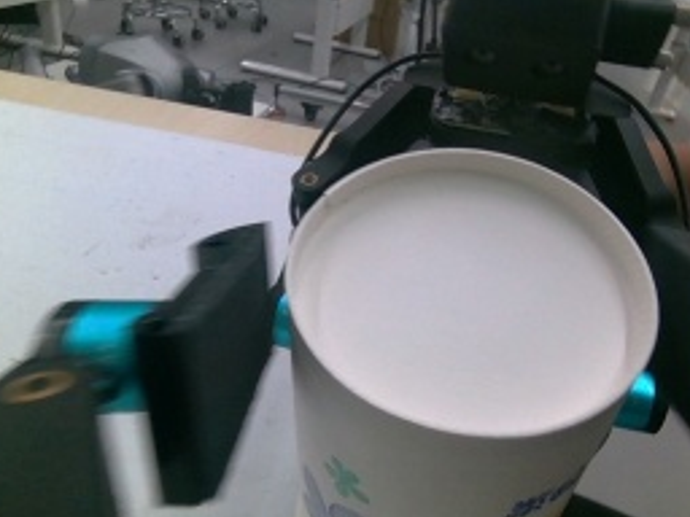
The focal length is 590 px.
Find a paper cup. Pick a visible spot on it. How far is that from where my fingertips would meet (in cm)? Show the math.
Where the fingertips would meet: pixel (451, 296), depth ≈ 11.4 cm
Paper cup: pixel (470, 292), depth ≈ 9.0 cm
Ahead = object depth - fingertip depth = 9.0 - 11.4 = -2.4 cm
Right of the fingertips ≈ 0.1 cm
Down from the fingertips ≈ -0.2 cm
Distance = √(ahead² + right² + down²) = √((-2.4)² + 0.1² + (-0.2)²) = 2.4 cm
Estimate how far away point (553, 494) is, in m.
0.087
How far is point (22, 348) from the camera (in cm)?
25.6
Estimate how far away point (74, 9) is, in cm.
298.7
